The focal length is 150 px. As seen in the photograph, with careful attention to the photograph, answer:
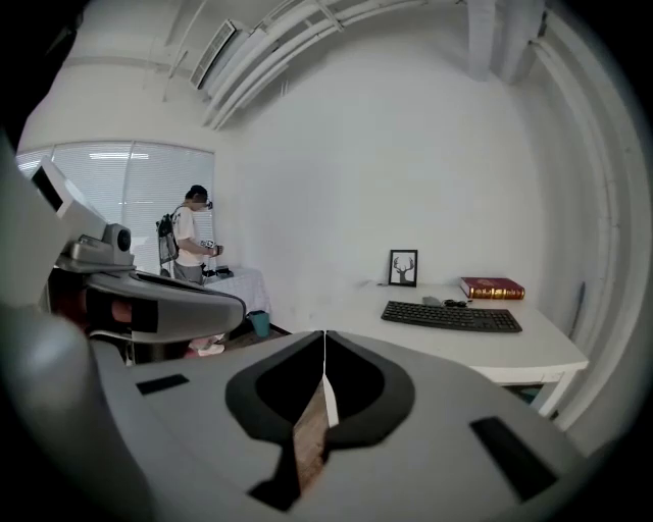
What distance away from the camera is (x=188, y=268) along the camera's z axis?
1.219 m

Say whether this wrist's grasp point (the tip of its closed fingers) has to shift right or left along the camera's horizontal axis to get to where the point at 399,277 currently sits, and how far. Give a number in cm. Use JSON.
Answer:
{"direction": "right", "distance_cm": 40.0}

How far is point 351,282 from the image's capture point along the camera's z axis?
1.032 meters

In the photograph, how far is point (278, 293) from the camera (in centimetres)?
153.0

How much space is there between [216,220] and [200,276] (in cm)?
98.1

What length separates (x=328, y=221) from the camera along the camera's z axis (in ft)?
3.527

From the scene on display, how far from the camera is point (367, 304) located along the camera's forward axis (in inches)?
23.39

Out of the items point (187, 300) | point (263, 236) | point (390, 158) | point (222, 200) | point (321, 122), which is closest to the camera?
point (187, 300)

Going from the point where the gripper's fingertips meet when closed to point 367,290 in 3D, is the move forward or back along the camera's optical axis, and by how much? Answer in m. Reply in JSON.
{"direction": "forward", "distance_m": 0.656}

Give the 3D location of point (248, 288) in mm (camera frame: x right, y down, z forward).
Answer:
(-871, 326, 1592)

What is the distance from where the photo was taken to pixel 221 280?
1.341 metres

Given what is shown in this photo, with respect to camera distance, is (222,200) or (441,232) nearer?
(441,232)

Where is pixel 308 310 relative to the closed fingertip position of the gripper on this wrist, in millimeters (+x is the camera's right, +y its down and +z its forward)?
(-152, 400, 1198)

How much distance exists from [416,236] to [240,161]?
2.254 metres

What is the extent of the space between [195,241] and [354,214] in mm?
1503

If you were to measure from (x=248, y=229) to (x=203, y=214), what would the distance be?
757 millimetres

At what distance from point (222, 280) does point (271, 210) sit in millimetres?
850

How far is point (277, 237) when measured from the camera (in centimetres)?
142.2

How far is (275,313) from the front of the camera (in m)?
1.611

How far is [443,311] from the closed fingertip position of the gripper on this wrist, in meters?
0.517

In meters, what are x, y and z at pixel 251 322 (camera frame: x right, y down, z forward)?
(-0.899, 0.764, 1.658)

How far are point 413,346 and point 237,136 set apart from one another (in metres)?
2.945

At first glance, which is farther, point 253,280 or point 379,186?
point 253,280

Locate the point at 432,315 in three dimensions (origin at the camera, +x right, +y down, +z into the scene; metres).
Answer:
(0.332, 0.179, 0.415)

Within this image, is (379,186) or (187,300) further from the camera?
(379,186)

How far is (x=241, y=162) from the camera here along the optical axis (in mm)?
1704

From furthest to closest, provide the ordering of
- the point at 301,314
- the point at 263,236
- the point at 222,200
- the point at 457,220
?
the point at 222,200, the point at 263,236, the point at 301,314, the point at 457,220
